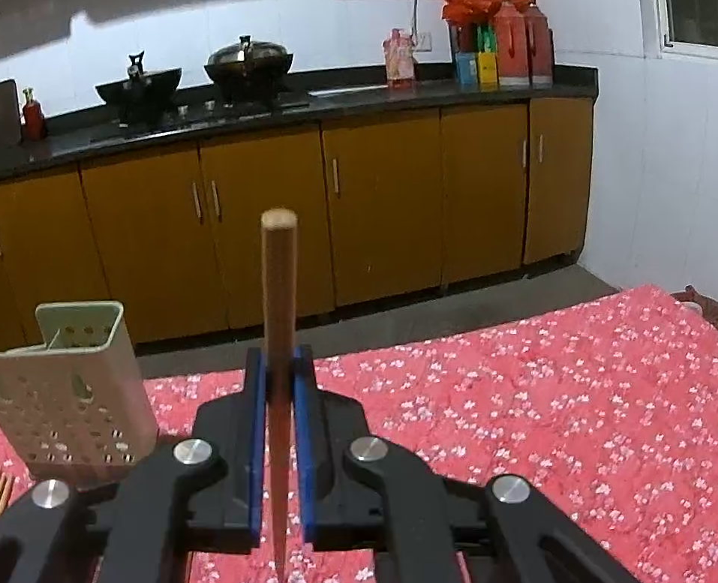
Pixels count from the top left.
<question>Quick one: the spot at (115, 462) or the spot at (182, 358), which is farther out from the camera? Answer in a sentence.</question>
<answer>The spot at (182, 358) is deeper.</answer>
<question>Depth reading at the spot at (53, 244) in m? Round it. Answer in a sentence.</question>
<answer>It's roughly 1.2 m from the lens.</answer>
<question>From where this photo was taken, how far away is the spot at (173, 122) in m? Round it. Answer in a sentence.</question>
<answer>The spot at (173, 122) sits about 1.3 m away.</answer>
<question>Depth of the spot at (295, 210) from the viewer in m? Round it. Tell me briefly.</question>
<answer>Around 1.5 m.</answer>
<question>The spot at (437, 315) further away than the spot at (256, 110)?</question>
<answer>Yes.</answer>
